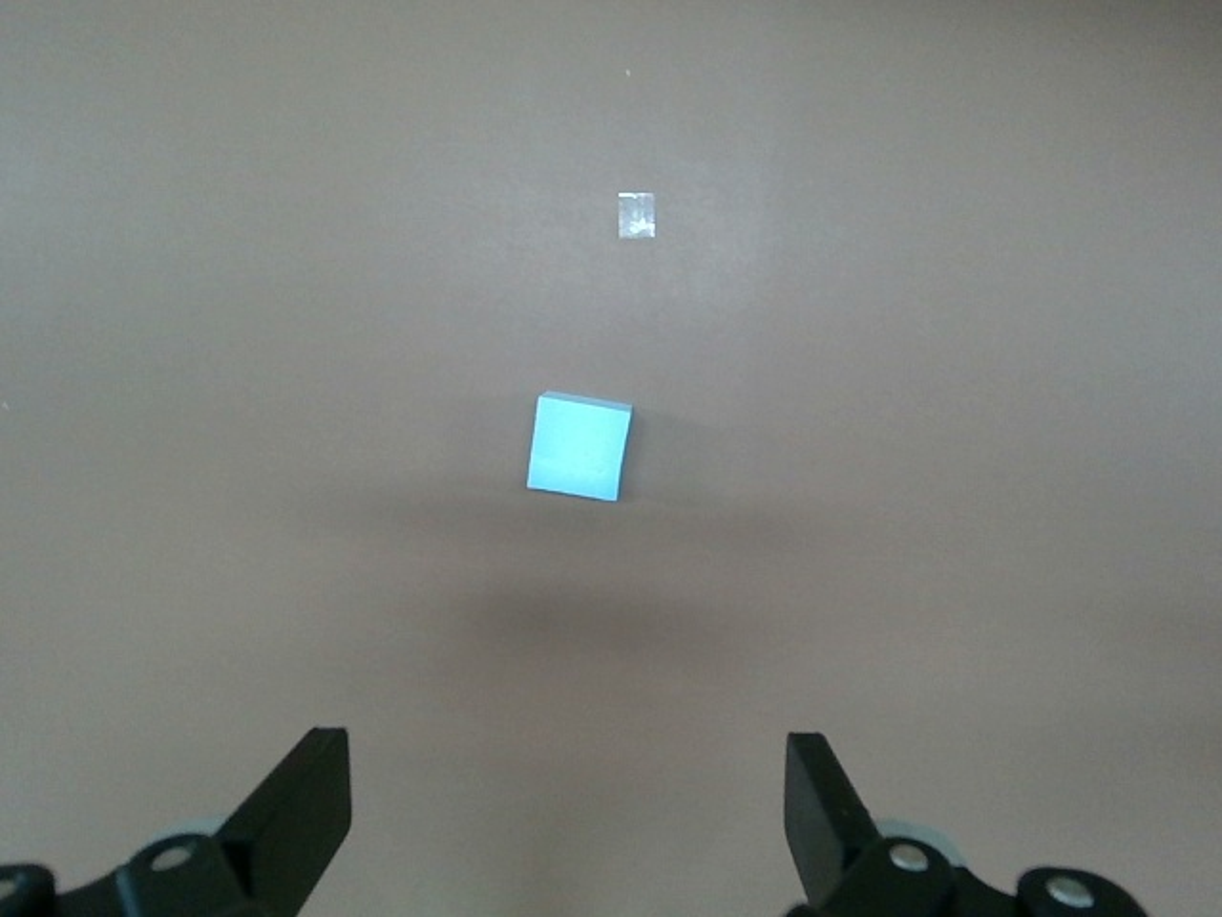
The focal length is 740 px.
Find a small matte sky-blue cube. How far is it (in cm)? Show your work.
Pixel: (579, 444)
Opposite edges: (570, 493), (585, 398)
Size in the image = sqrt((585 - 570)^2 + (493 - 398)^2) = 96 px
Real size: about 6.2 cm
Depth = focal length * real size / size in the image = 740 * 6.2 / 96 = 47.8 cm
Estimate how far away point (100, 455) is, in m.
0.542
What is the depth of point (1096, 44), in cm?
49.4
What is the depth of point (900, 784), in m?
0.582
